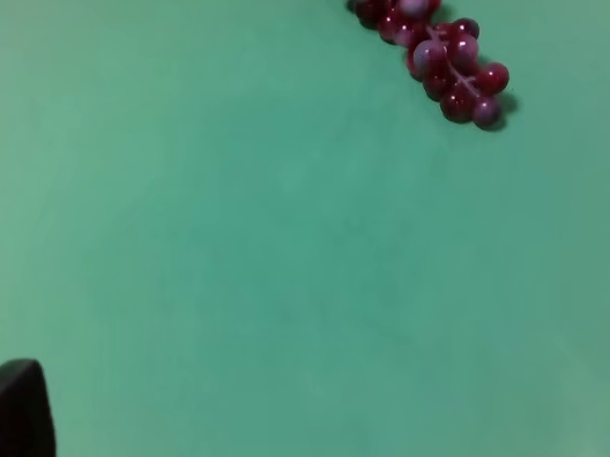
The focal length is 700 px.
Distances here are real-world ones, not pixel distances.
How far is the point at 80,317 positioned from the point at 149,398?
0.06 meters

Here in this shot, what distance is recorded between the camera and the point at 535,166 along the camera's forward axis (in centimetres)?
41.3

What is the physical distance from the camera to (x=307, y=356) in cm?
35.6

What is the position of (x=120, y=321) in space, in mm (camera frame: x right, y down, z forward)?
(-95, 48, 364)

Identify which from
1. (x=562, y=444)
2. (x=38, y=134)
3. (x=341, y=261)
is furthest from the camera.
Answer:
(x=38, y=134)

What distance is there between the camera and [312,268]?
1.245 ft

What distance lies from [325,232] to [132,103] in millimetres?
149

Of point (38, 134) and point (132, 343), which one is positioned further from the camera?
point (38, 134)

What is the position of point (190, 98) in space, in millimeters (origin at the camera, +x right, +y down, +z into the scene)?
(-72, -81, 437)

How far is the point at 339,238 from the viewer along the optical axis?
0.39 m

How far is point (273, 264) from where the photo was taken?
38.1 cm

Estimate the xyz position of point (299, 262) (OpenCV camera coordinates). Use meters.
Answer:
(-0.003, 0.019, 0.382)

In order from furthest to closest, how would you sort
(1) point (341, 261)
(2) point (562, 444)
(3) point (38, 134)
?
(3) point (38, 134)
(1) point (341, 261)
(2) point (562, 444)

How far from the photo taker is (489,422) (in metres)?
0.34

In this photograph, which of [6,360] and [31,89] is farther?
[31,89]

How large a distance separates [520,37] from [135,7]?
0.26 m

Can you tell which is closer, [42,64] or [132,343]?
[132,343]

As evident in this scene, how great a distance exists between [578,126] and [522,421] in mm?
188

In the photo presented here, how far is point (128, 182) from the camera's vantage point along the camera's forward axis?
40.6 cm

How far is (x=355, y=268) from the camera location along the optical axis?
0.38 metres

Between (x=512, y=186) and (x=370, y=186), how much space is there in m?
0.08

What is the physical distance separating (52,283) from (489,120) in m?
0.27

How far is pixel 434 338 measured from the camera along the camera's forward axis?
361mm
